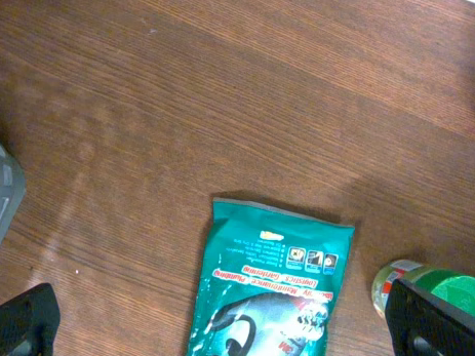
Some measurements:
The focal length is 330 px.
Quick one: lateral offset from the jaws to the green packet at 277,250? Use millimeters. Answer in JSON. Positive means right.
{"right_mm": 50}
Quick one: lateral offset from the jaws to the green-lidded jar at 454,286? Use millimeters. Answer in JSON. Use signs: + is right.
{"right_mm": 181}
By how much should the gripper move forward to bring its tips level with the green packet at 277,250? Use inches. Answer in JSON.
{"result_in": 7.2}
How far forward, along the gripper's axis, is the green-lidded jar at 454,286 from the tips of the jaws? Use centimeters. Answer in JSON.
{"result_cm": 12.6}
